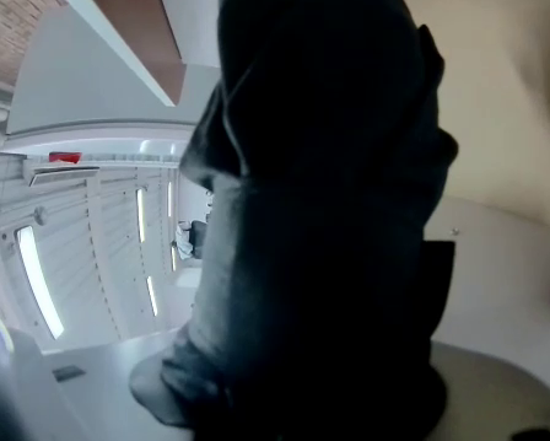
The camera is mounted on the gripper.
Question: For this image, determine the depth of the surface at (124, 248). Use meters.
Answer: 3.33 m

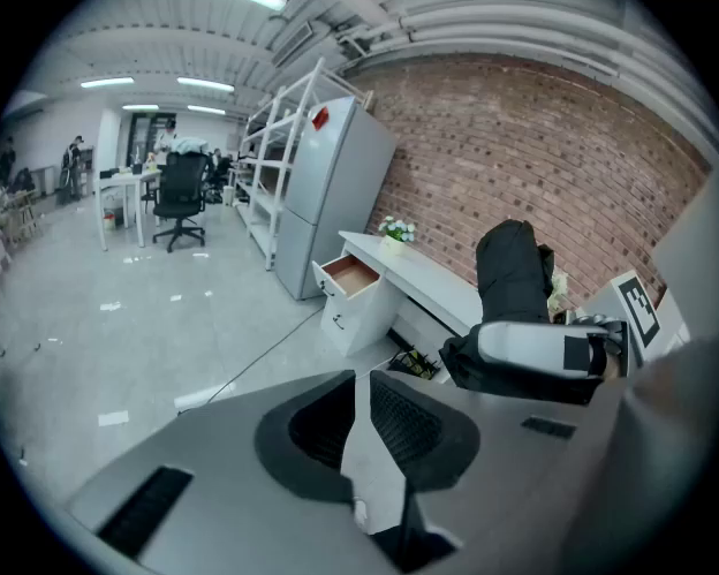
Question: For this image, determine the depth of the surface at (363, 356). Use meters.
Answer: 1.19 m

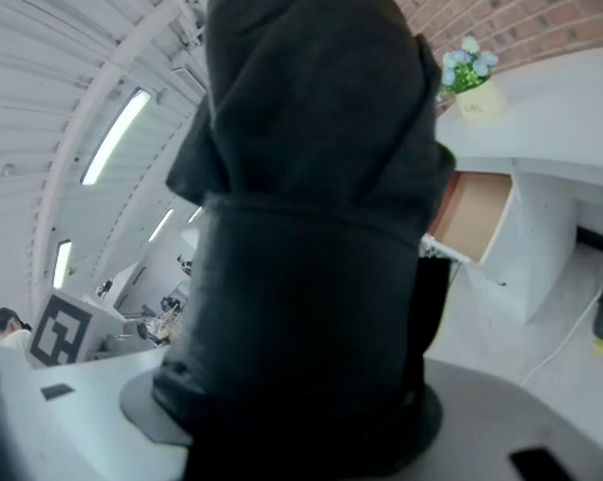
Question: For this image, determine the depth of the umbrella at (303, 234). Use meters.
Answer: 0.07 m

